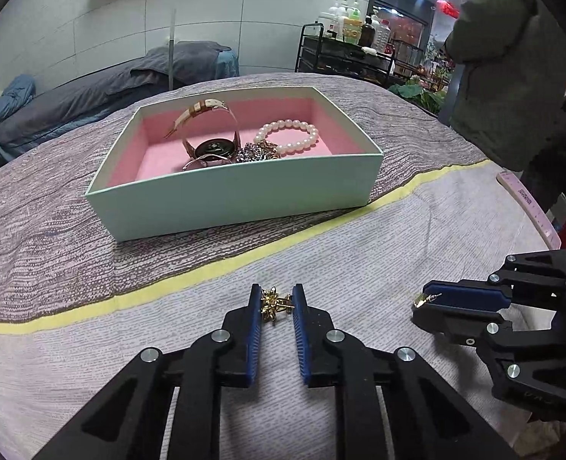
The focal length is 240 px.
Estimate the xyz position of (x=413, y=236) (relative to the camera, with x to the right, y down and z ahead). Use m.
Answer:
(0.097, 0.005, 0.155)

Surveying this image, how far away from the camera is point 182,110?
21.1 centimetres

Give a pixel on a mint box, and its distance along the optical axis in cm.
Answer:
(238,198), 14.0 cm

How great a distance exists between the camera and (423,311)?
108 millimetres

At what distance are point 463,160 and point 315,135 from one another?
0.28m

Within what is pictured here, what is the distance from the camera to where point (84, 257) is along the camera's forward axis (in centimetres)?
13.0

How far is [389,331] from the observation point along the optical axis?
11.1 centimetres

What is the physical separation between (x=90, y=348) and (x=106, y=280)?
1.93 inches

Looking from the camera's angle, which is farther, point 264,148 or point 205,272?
point 264,148

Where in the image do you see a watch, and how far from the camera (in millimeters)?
(212, 148), 202 millimeters

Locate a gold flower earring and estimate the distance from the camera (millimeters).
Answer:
[273, 304], 117 millimeters

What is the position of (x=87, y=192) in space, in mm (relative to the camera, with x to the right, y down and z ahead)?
(-120, -23, 106)

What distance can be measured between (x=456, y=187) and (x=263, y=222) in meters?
0.21

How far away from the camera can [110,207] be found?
11.8 centimetres

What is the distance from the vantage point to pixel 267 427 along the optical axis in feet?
0.26

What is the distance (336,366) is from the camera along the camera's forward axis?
0.07 m

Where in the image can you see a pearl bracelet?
(292, 137)

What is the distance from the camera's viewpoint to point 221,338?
0.07 m

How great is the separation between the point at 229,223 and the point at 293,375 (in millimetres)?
103

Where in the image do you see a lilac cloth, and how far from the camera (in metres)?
(391, 251), 0.146 metres

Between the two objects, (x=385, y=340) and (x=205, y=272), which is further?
(x=205, y=272)

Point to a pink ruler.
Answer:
(532,209)
